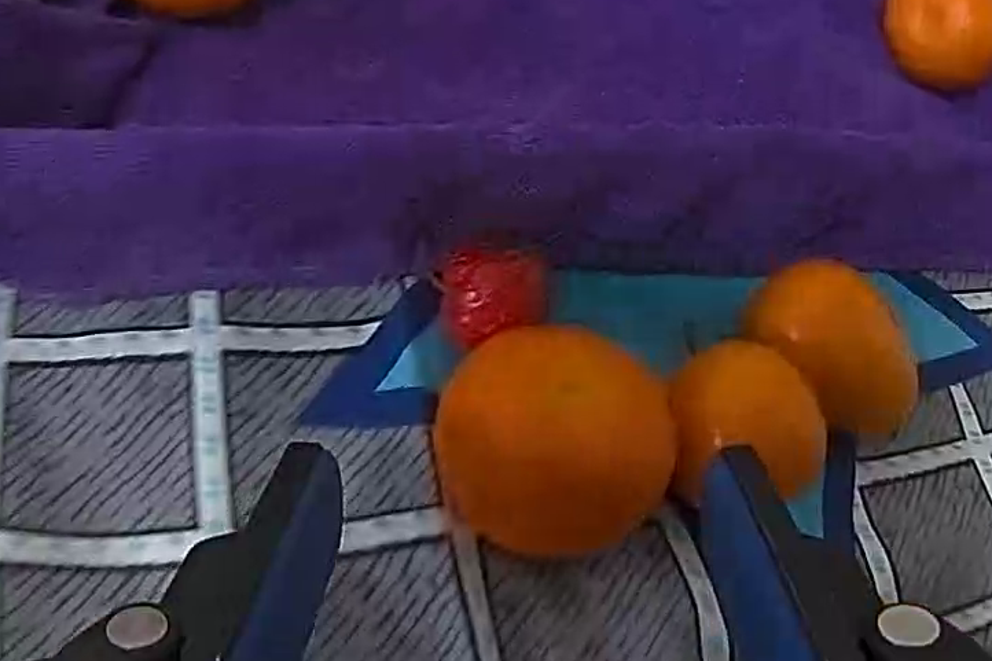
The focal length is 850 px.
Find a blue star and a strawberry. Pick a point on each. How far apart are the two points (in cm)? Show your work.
Blue star: pixel (399, 355), depth ≈ 15.6 cm
Strawberry: pixel (495, 293), depth ≈ 15.0 cm
Offset in the image plane ≈ 2.2 cm
Depth offset = 15.6 - 15.0 = 0.6 cm
Straight-line distance = √(offset in the image plane² + depth offset²) = √(2.2² + 0.6²) = 2.3 cm
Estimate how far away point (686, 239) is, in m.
0.17
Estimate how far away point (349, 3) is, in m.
0.20
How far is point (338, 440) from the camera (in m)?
0.14
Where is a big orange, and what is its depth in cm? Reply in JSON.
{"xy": [557, 444], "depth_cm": 12.7}
